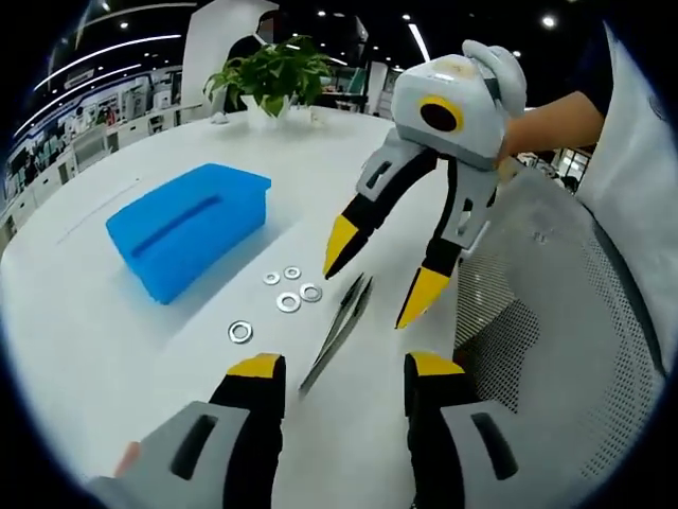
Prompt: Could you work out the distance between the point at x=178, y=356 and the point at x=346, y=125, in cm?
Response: roughly 101.6 cm

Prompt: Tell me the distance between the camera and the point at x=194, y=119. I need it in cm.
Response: roughly 210.8 cm

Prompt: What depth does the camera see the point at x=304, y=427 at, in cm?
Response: roughly 10.6 cm

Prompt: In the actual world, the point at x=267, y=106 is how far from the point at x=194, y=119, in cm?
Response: roughly 277.3 cm

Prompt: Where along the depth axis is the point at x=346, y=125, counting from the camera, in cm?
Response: roughly 88.2 cm

